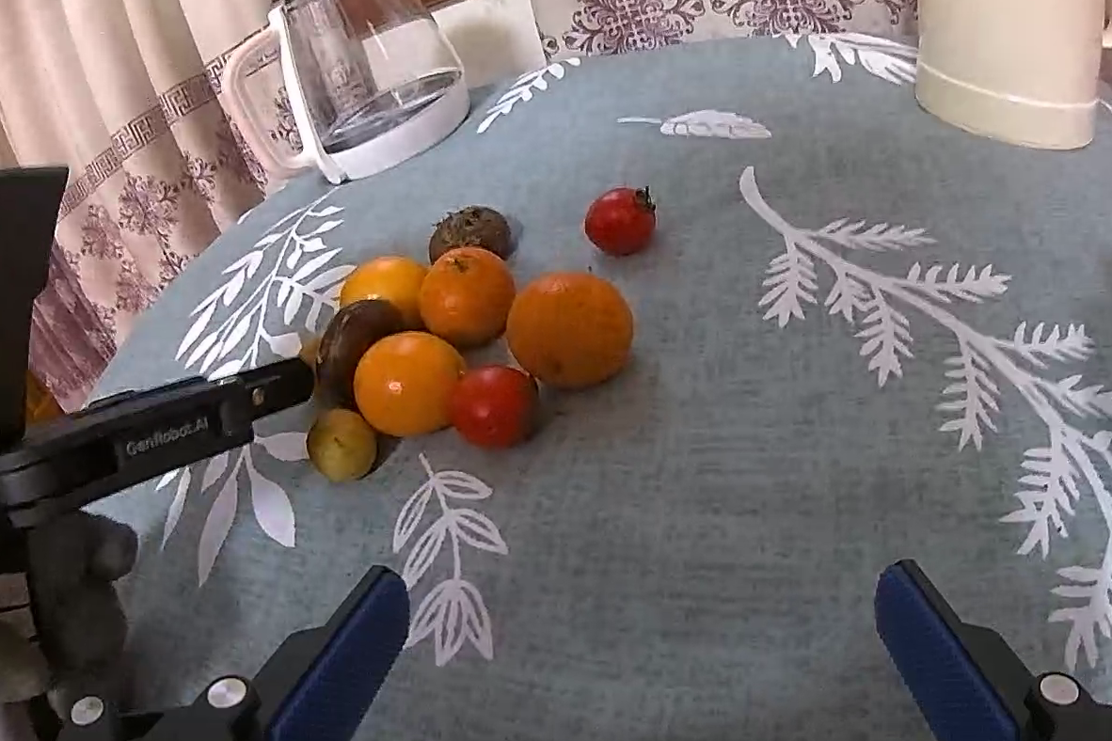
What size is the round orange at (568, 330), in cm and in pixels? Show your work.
Physical size ≈ 4.1 cm
Edges: (507, 321), (633, 341)
Size in the image = √((633 − 507)² + (341 − 321)²) = 128 px
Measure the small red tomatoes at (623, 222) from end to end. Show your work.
Physical size ≈ 3.0 cm
Edges: (583, 222), (656, 222)
Size in the image = 656 − 583 = 73 px
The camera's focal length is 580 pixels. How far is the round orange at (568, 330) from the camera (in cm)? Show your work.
Distance = focal length × physical size / size in the image = 580 × 4.1 / 128 = 18.6 cm
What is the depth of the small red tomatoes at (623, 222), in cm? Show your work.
Distance = focal length × physical size / size in the image = 580 × 3.0 / 73 = 23.8 cm
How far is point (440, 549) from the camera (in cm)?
15.9
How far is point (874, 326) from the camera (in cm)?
18.0
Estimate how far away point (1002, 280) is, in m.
0.183
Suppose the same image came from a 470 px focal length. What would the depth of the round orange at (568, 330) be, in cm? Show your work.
Distance = focal length × physical size / size in the image = 470 × 4.1 / 128 = 15.1 cm
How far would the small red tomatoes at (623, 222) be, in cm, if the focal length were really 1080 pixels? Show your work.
Distance = focal length × physical size / size in the image = 1080 × 3.0 / 73 = 44.4 cm
